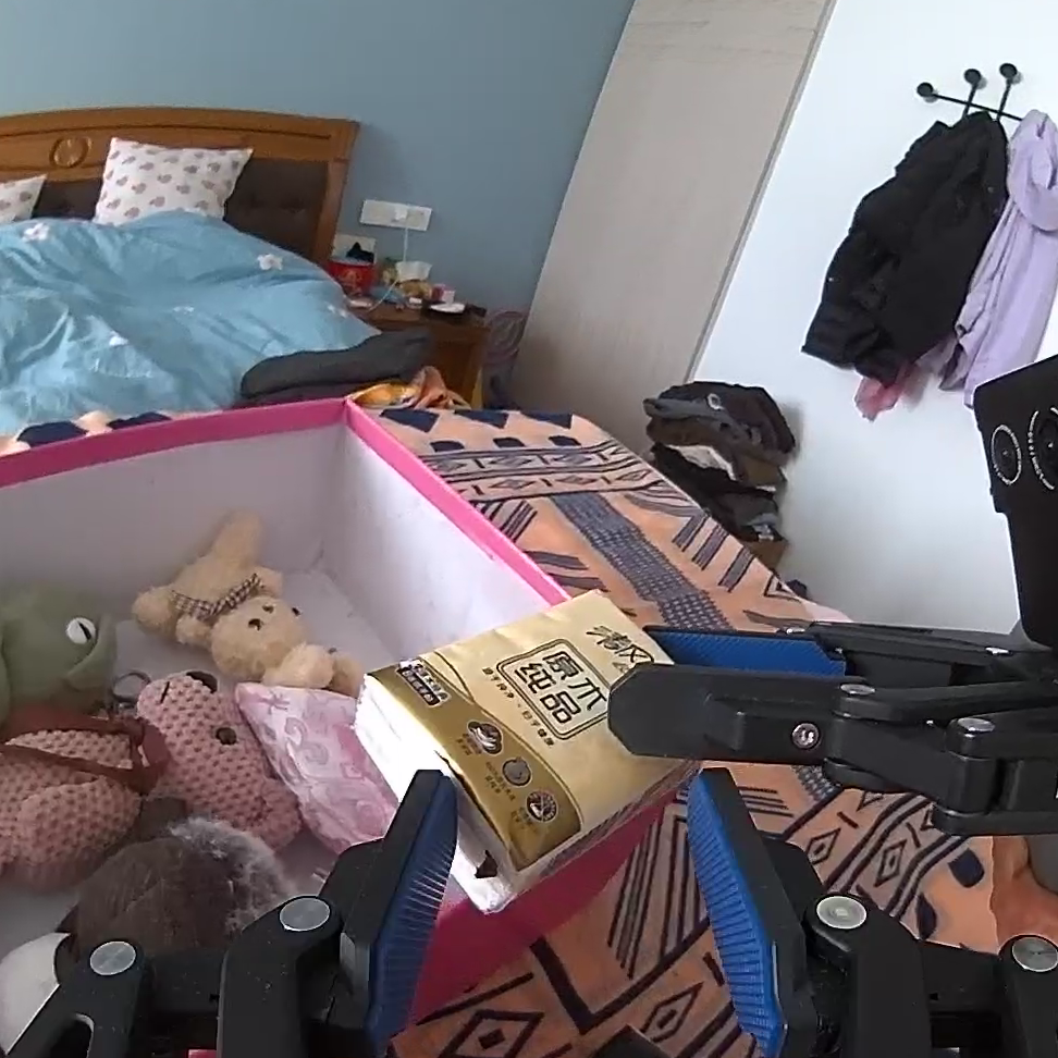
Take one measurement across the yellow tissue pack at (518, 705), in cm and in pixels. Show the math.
Real size ≈ 4.9 cm
Edge pixels: (470, 637), (602, 826)
Size in the image = √((602 − 470)² + (826 − 637)²) = 231 px
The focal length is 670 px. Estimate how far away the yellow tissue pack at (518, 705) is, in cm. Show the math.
Distance from the camera = focal length × real size ÷ size in the image = 670 × 4.9 ÷ 231 = 14.2 cm
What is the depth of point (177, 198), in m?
1.25
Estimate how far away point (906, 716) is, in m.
0.11
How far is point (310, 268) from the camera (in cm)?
134.9
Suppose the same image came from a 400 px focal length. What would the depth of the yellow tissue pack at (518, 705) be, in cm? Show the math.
Distance from the camera = focal length × real size ÷ size in the image = 400 × 4.9 ÷ 231 = 8.5 cm
